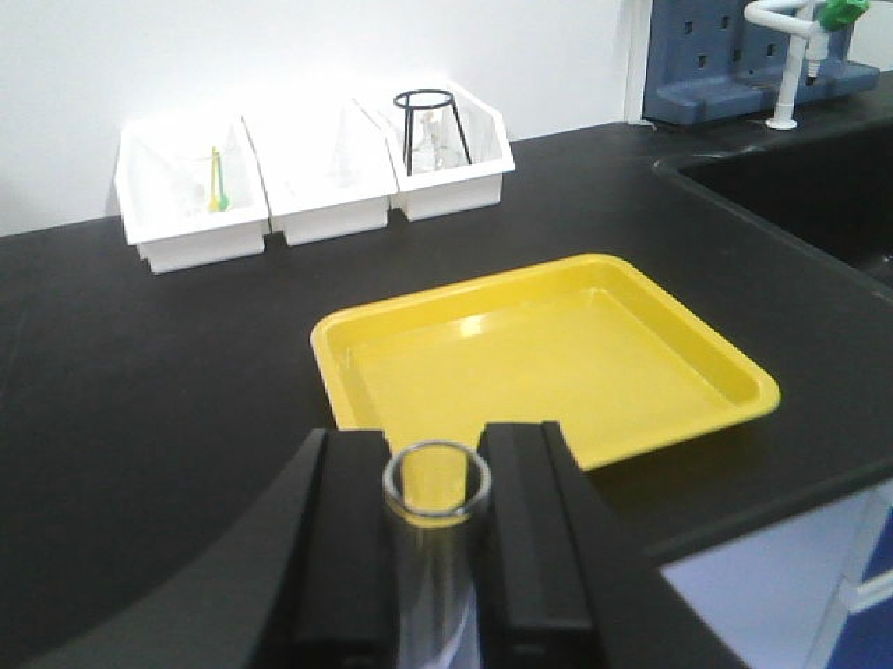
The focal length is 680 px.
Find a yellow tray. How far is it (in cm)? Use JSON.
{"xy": [578, 342], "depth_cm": 65.0}
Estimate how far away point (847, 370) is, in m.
0.600
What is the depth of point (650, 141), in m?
1.084
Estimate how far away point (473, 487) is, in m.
0.104
